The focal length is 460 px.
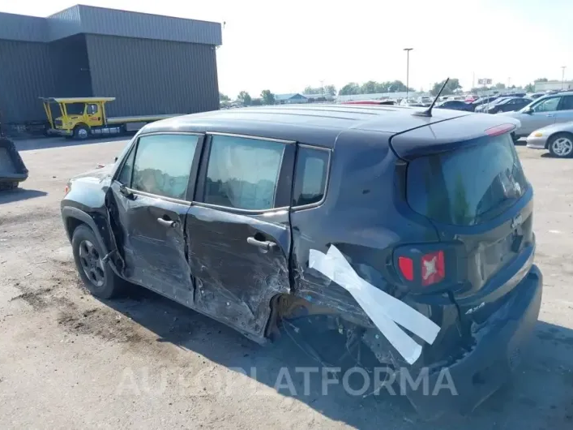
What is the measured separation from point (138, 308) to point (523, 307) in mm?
3359

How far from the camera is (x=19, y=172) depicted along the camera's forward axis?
36.6 ft

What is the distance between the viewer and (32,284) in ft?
17.0

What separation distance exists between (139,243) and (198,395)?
141cm

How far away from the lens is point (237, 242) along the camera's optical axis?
123 inches

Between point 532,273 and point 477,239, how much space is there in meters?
1.07

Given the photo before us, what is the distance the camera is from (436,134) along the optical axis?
2.68 metres

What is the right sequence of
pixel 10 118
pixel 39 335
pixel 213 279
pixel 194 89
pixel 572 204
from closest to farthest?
pixel 213 279
pixel 39 335
pixel 572 204
pixel 10 118
pixel 194 89

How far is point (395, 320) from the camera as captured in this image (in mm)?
2474

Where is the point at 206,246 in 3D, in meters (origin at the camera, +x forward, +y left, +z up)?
(3.34, 0.58, -0.22)

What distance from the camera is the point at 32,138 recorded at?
3133 centimetres

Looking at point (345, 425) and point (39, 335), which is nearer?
point (345, 425)

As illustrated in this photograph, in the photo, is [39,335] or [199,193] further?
[39,335]

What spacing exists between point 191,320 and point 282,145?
2053 mm

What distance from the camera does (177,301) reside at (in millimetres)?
3809

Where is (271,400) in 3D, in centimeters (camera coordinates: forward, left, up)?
(311, 10, -124)

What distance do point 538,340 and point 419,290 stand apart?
185cm

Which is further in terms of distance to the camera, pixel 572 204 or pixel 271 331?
pixel 572 204

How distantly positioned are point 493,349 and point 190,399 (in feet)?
6.44

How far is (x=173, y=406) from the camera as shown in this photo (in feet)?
10.1

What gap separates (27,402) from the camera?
3.18 m

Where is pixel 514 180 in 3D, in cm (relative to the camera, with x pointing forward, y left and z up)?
(313, -154, 23)

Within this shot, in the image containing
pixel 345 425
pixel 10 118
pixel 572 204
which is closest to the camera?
pixel 345 425
